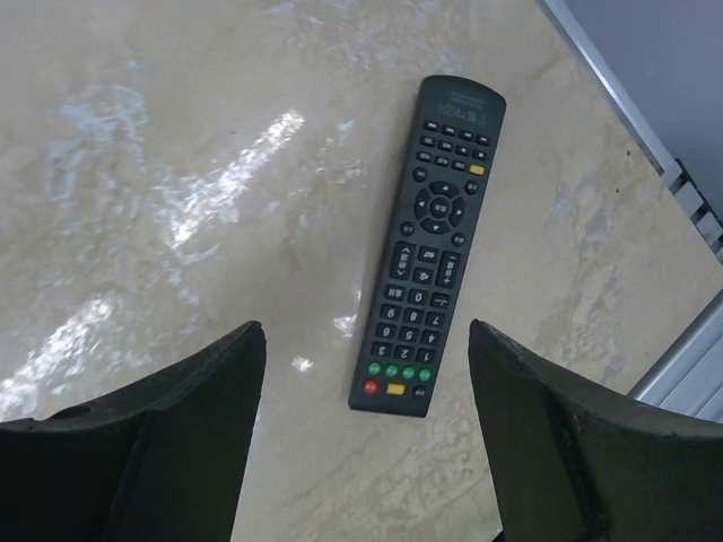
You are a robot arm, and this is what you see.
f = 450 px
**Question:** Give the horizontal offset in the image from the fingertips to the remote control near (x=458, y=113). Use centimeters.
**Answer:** Around 4.6 centimeters to the right.

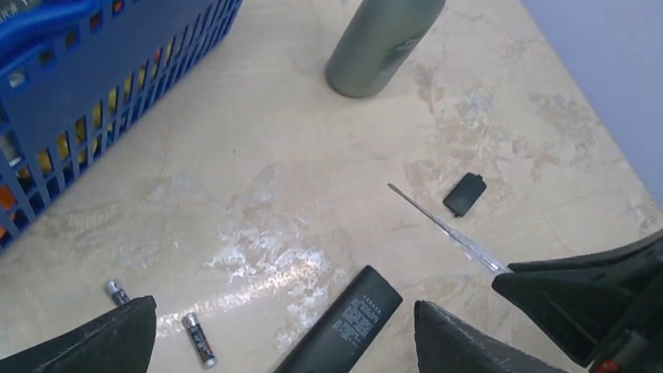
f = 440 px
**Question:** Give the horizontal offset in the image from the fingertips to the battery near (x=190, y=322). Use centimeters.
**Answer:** Around 8.1 centimeters to the left.

